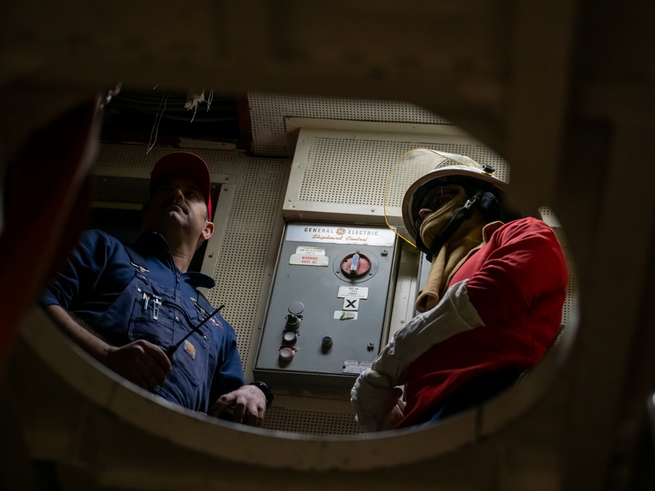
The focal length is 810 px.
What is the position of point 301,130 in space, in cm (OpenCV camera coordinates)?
(-19, -82, 579)

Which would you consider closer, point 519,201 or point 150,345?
point 519,201

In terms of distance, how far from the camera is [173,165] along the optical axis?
486 cm

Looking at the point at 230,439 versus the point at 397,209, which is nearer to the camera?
the point at 230,439

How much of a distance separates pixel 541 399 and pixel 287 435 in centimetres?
77

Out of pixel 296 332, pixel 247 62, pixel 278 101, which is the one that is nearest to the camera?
pixel 247 62

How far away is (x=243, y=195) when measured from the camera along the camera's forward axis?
5687mm

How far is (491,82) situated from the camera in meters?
1.77

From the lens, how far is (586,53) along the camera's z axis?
5.78 ft

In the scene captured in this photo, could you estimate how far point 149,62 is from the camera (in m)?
1.83

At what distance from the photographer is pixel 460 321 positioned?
3.21 meters

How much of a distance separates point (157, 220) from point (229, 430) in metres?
2.29

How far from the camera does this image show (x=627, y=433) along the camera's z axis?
227 cm

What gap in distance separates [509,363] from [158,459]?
139 cm

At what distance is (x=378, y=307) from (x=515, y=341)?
1.65 m

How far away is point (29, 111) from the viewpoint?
6.41ft

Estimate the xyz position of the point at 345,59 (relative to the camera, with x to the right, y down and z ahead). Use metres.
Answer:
(0.04, -0.41, 1.79)

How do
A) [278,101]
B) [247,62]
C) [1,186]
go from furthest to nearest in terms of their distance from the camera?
[278,101], [1,186], [247,62]

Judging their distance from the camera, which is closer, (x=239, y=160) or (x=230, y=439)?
(x=230, y=439)

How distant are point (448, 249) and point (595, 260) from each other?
2120 mm

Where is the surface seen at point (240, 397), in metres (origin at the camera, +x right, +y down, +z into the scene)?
(-0.39, 0.69, 3.67)

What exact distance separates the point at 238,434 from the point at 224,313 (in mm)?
2616

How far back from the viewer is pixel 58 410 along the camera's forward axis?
8.16 feet
